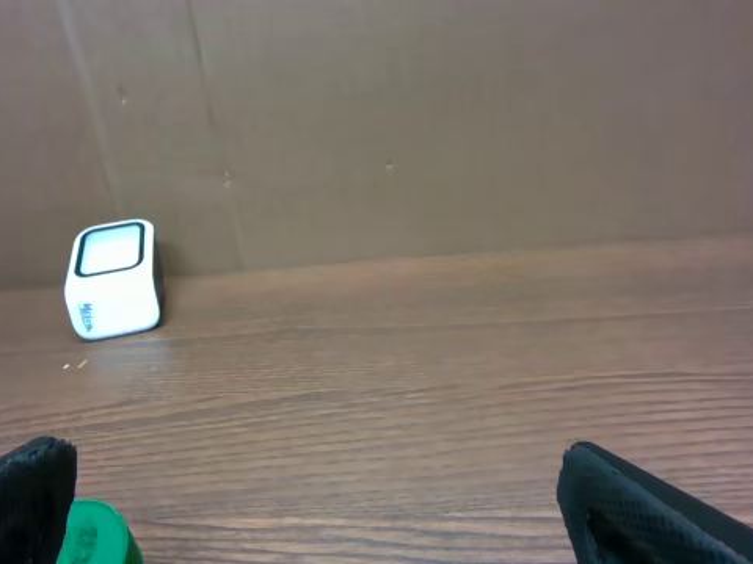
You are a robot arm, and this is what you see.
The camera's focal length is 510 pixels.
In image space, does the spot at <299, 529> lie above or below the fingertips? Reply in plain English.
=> The spot at <299, 529> appears below the fingertips in the picture.
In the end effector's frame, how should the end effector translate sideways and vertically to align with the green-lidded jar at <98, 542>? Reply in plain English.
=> It's 90 mm left and 112 mm down.
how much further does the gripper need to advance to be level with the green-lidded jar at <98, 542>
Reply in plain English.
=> 70 mm.
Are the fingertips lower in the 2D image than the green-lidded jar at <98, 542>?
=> No.
